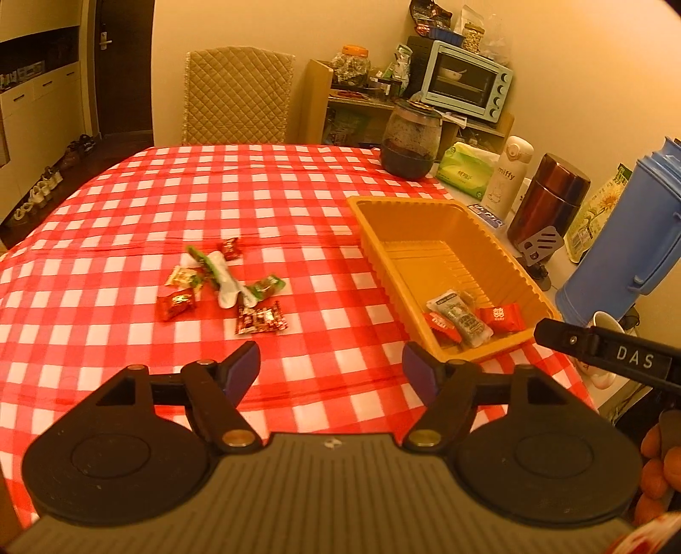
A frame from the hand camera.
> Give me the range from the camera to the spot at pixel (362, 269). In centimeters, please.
About 42.6 cm
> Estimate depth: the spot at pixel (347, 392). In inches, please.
About 11.4 in
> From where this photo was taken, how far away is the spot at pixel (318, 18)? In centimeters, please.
About 108.0 cm
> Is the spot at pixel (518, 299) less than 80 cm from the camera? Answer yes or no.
Yes
